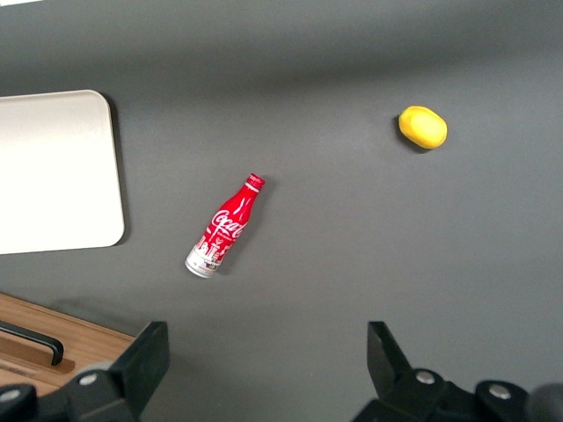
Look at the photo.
Query: how far apart the surface at column 181, row 84 and the red bottle @ column 226, row 227
A rough figure will do.
Result: 10 in
Query: The surface at column 222, row 69 is less than 9.8 in from camera, true? (Y/N)
Result: N
Query: What's the depth to the surface at column 507, row 343? A rough figure will do.
Result: 24 in
